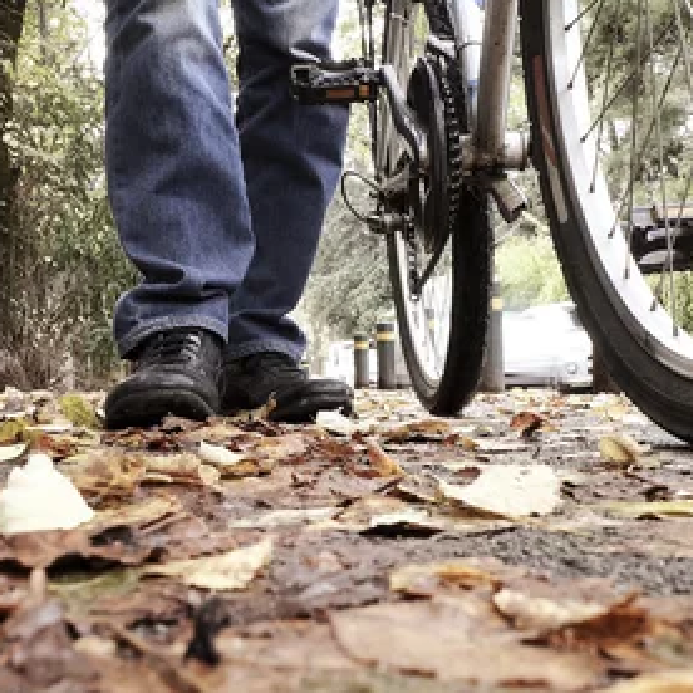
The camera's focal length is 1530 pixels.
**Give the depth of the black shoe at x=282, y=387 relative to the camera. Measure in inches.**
The black shoe at x=282, y=387 sits about 73.9 in away.

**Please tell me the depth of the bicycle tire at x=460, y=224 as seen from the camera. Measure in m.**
The depth is 1.964 m.

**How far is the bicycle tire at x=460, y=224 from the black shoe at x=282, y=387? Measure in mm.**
About 319 mm apart.

